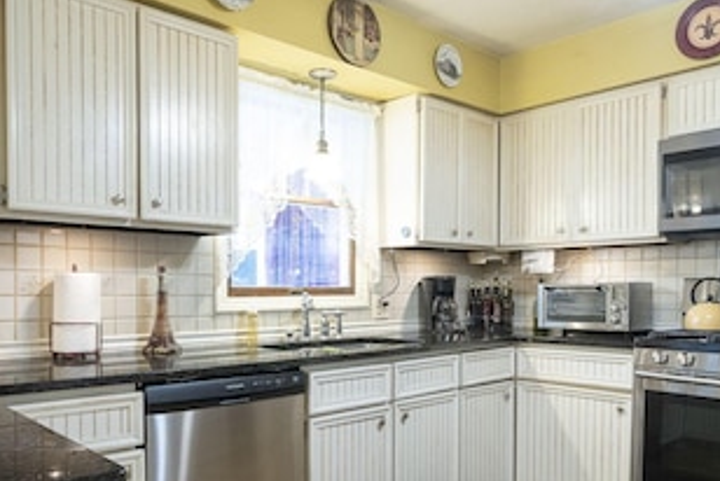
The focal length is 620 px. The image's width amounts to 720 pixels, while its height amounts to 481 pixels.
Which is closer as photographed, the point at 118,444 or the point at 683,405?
the point at 118,444

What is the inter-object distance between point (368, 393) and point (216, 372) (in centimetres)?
74

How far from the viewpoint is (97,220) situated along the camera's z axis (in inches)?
87.5

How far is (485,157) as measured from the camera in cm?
377

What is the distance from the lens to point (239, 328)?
2903mm

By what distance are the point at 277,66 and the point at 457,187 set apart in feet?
3.91

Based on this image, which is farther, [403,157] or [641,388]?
[403,157]

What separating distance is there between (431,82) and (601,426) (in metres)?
1.96

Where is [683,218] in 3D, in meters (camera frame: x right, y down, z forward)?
(1.54, -0.09, 3.03)

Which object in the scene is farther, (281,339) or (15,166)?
(281,339)

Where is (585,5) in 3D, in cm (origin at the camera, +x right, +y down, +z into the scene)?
(109, -112, 321)

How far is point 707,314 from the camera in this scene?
2.89m

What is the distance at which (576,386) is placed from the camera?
3060 mm

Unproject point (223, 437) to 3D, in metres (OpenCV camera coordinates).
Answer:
(-0.47, 0.68, 2.06)

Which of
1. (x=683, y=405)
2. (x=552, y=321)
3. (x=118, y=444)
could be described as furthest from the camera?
(x=552, y=321)

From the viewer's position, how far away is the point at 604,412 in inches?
116

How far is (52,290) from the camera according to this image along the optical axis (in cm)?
228

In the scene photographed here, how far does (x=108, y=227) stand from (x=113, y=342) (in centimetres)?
46

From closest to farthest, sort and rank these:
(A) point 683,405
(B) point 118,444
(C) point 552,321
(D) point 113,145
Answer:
(B) point 118,444 < (D) point 113,145 < (A) point 683,405 < (C) point 552,321

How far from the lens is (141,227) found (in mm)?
2429

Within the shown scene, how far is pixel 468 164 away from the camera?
366cm

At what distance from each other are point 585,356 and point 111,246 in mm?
2239

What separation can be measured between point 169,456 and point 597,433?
6.74 ft
